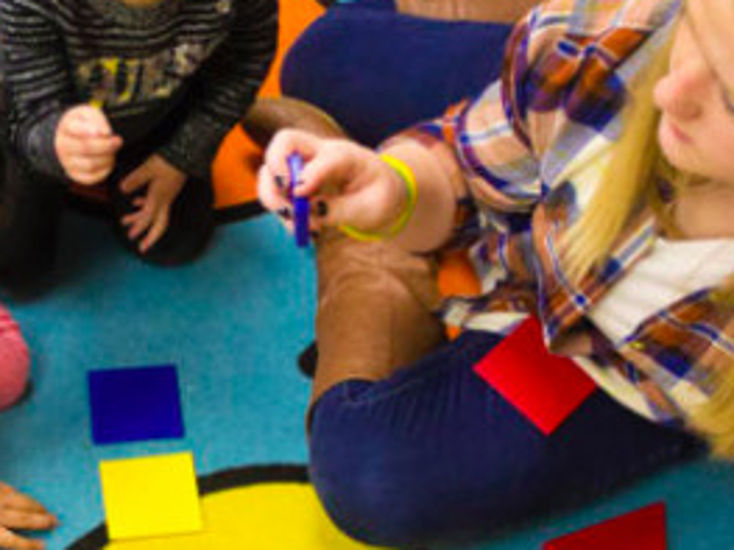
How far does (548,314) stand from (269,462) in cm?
33

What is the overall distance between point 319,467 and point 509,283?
0.24 m

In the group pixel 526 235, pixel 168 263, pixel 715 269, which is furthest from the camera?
pixel 168 263

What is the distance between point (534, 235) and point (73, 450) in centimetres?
48

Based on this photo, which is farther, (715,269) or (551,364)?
(551,364)

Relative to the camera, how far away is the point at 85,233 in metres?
1.51

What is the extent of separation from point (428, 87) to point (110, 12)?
14.0 inches

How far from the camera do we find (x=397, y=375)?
50.9 inches

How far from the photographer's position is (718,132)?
88 cm

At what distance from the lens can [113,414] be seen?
135 cm

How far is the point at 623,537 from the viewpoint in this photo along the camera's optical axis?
4.38 feet

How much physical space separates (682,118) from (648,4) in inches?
7.6

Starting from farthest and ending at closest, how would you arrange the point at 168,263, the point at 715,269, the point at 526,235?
1. the point at 168,263
2. the point at 526,235
3. the point at 715,269

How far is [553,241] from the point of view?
1.16 meters

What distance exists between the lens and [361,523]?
1.26 metres

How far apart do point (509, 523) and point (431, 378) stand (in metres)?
0.15

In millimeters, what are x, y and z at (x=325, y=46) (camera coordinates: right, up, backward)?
(-47, 243, -1528)

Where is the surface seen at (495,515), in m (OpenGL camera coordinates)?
(0.11, -0.22, -1.28)

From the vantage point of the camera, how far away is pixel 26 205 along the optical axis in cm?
138

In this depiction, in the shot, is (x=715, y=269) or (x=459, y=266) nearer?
(x=715, y=269)

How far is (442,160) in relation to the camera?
49.3 inches

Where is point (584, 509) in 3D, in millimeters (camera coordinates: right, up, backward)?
(204, -224, -1367)

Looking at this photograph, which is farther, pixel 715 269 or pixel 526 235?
pixel 526 235
